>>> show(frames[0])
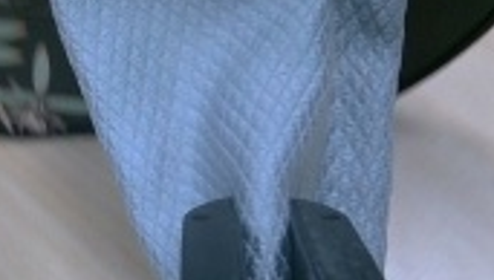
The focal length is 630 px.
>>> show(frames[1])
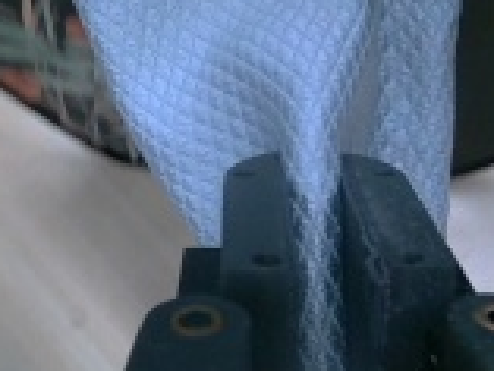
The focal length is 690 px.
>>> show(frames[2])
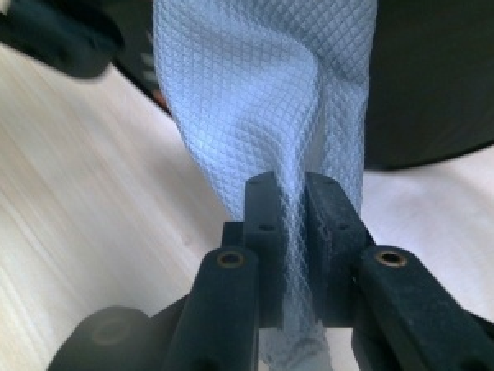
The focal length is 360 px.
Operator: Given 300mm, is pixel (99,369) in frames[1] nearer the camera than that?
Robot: Yes.
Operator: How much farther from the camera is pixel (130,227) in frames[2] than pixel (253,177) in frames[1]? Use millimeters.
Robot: 114
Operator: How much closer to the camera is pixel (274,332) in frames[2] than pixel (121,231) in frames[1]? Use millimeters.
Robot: 148
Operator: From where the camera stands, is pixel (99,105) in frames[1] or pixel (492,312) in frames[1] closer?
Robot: pixel (492,312) in frames[1]
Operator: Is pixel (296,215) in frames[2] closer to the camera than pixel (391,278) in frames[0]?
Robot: Yes.
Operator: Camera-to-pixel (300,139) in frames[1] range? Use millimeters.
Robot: 95
